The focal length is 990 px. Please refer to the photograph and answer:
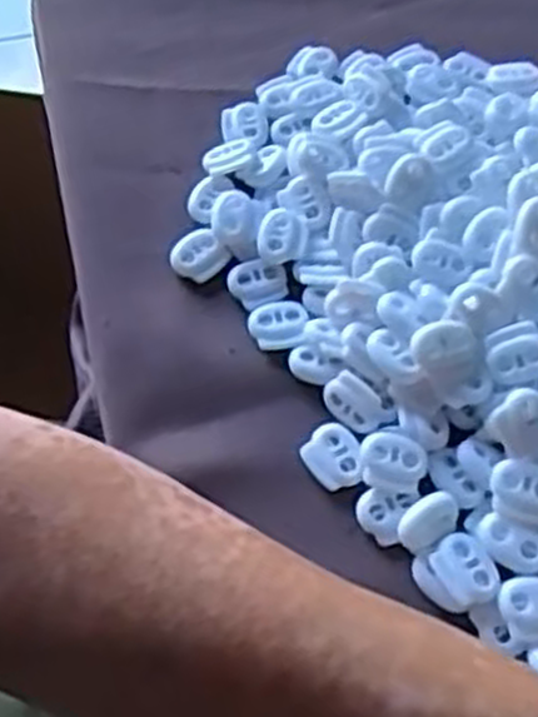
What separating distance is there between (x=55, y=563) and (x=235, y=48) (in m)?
0.250

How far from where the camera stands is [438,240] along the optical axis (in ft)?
1.180

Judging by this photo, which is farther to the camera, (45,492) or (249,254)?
(249,254)

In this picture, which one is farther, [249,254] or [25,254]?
[25,254]

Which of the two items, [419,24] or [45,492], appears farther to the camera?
[419,24]

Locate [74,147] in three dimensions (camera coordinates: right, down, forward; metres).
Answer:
(-0.081, -0.088, 0.399)

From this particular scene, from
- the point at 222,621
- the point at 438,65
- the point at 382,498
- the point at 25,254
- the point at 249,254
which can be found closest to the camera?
the point at 222,621

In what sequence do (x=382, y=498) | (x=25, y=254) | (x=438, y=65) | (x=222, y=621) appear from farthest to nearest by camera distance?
(x=25, y=254)
(x=438, y=65)
(x=382, y=498)
(x=222, y=621)

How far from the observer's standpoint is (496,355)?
34.1cm

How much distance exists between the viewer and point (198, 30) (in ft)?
1.408

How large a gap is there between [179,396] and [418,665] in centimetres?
13.0

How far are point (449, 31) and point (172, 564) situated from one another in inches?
11.12

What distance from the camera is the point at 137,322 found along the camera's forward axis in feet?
1.196

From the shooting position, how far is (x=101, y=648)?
0.273 meters

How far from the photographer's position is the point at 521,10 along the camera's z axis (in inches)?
17.49

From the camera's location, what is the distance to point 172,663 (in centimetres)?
27.1

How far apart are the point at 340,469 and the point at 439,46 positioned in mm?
202

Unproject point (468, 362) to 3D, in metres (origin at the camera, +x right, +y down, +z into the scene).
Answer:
(0.067, 0.001, 0.341)

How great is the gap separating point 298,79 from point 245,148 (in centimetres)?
4.3

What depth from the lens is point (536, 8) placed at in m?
0.445

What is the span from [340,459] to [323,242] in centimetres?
8.2

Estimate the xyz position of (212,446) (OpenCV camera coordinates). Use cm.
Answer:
(-2.0, 3.0, 34.9)

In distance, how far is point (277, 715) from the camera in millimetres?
270
